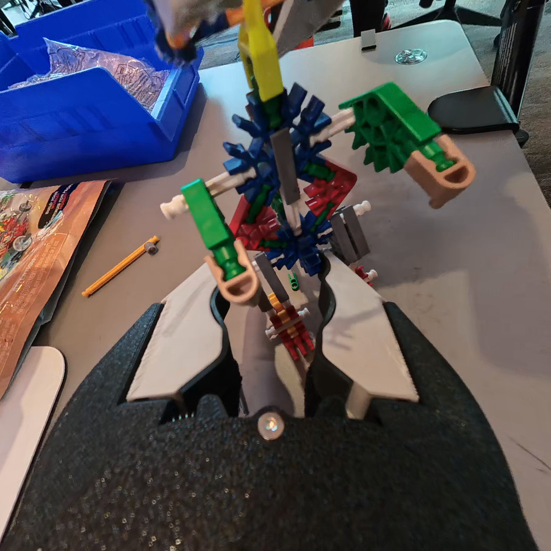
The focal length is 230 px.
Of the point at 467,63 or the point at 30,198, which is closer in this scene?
the point at 467,63

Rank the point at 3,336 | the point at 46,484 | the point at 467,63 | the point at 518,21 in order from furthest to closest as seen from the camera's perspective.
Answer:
1. the point at 467,63
2. the point at 518,21
3. the point at 3,336
4. the point at 46,484

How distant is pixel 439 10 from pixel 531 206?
6.129ft

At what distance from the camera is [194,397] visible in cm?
6.5

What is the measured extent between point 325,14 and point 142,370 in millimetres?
146

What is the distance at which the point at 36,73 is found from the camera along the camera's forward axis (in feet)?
1.245

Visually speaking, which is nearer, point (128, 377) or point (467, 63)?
point (128, 377)

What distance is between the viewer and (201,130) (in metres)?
0.311

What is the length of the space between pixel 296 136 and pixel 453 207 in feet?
0.601

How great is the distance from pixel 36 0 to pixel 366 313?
3.716 meters

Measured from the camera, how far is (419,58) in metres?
0.286

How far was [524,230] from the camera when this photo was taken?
0.564 ft

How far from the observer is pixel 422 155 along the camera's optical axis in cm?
6.1

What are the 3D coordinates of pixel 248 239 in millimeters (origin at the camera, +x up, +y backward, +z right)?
(16, -100, -11)

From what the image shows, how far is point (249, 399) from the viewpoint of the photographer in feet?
0.524

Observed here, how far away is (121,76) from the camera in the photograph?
0.309m

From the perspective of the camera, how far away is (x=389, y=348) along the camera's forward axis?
0.240 ft

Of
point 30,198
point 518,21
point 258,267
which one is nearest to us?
point 258,267

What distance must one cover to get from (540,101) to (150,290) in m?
1.876

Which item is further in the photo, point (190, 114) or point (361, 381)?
point (190, 114)

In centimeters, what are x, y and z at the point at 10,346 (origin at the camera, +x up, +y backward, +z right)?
(-6.2, -20.2, -22.9)

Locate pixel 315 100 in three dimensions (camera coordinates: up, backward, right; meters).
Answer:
(0.053, -0.070, 0.012)

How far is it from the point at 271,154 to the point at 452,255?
16.9 cm
